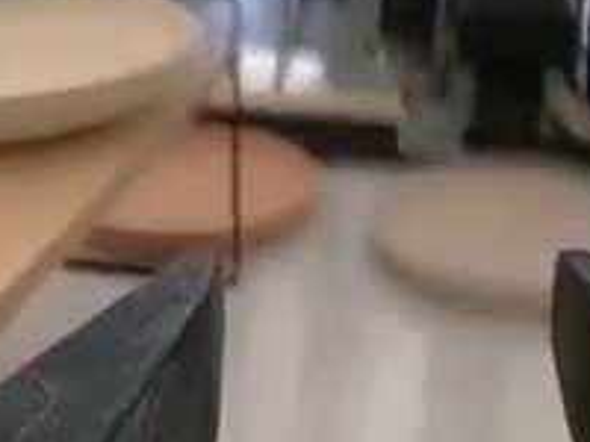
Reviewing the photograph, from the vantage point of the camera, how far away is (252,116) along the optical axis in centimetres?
82.1

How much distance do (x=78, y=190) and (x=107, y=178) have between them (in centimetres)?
1.6

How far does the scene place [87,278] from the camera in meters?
0.592

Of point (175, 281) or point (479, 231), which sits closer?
point (175, 281)

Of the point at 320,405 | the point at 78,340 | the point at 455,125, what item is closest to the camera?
the point at 78,340

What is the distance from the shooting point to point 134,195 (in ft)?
2.154

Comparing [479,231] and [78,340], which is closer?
[78,340]

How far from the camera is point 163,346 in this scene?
0.081 m

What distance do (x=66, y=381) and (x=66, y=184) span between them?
294 mm

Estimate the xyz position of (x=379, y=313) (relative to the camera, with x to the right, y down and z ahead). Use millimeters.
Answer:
(48, 53, 555)

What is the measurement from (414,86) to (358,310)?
14.46 inches

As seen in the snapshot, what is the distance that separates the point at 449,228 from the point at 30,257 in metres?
0.364

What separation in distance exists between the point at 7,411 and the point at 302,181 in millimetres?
615

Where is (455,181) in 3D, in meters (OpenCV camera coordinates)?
(0.116, -0.029, 0.687)

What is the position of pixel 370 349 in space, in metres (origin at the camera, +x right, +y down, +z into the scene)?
(0.041, 0.069, 0.524)

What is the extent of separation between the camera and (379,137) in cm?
78.4

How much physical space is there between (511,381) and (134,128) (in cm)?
23.4

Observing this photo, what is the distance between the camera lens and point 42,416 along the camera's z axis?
2.75 inches

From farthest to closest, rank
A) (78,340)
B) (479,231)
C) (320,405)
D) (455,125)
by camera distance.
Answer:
(455,125) → (479,231) → (320,405) → (78,340)

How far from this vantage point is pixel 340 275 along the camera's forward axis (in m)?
0.594

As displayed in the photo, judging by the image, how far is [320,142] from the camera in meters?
0.776

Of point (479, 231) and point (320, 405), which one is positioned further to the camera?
point (479, 231)

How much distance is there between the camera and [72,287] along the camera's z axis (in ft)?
1.907
